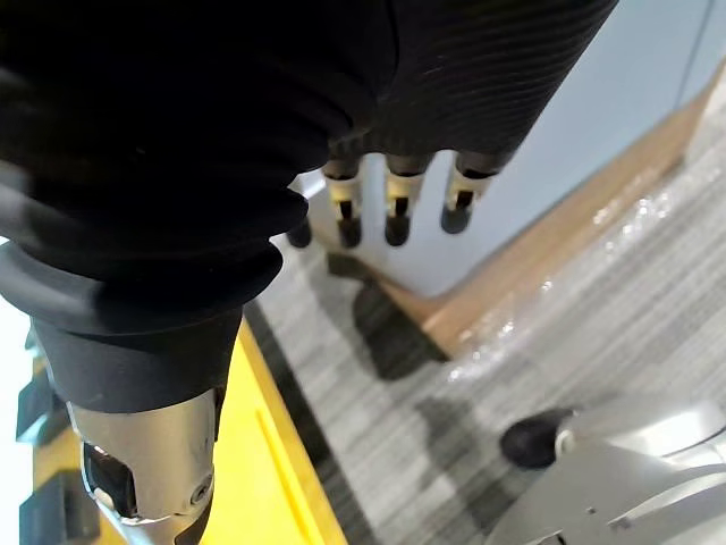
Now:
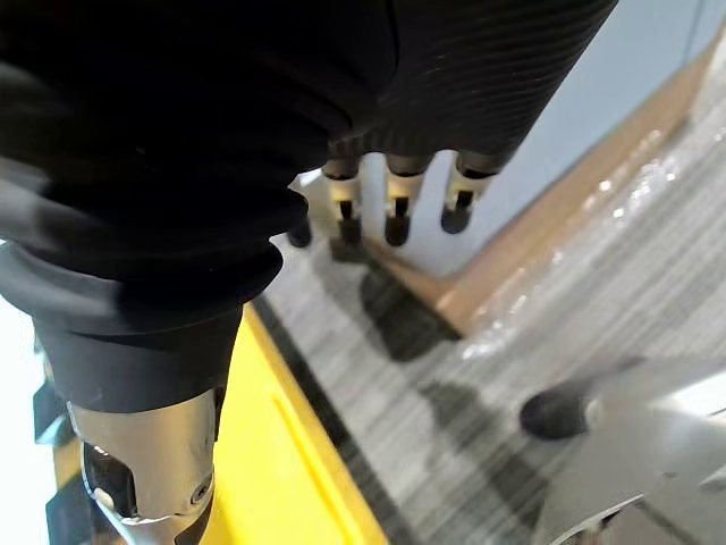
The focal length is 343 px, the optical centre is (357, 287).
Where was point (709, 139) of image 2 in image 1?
[702, 179]
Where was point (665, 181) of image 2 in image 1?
[656, 217]
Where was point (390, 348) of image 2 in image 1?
[378, 365]
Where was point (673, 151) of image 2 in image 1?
[666, 189]
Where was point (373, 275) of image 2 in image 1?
[367, 291]
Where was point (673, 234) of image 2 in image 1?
[661, 270]
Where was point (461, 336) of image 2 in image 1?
[448, 358]
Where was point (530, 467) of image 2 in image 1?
[508, 495]
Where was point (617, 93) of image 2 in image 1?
[608, 132]
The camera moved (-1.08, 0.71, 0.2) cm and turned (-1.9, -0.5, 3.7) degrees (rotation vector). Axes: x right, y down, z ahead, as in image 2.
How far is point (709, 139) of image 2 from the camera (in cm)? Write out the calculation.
In image 1: (702, 179)
Lens distortion: small
Corrected for the turn = (702, 179) rotated by (1.9, 0.5, -3.7) degrees = (704, 143)
Disparity in x = 704 - 709 = -5 px, too small to triangulate
Depth ≈ 52.3 cm
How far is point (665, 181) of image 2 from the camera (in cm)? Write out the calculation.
In image 1: (656, 217)
Lens distortion: small
Corrected for the turn = (656, 217) rotated by (1.9, 0.5, -3.7) degrees = (658, 185)
Disparity in x = 658 - 665 = -7 px, too small to triangulate
Depth ≈ 53.4 cm
